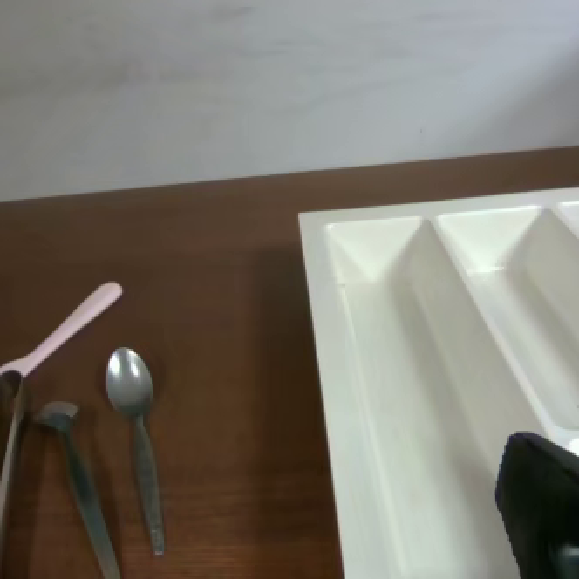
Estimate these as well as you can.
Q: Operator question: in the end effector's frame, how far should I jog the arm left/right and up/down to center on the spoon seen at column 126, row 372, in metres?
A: left: 0.064 meters / down: 0.129 meters
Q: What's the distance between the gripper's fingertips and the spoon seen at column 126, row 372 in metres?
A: 0.246 meters
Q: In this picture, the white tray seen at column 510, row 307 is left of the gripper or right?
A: right
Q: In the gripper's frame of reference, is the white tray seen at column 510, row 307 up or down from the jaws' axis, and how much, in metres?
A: down: 0.121 meters
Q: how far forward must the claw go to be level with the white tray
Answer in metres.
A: 0.260 meters
